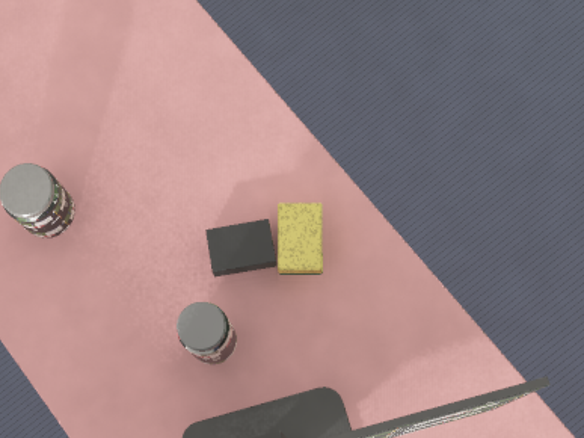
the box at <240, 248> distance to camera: 1.44 m.
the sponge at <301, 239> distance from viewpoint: 1.44 m.
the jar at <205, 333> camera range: 1.31 m.
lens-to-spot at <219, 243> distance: 1.44 m.
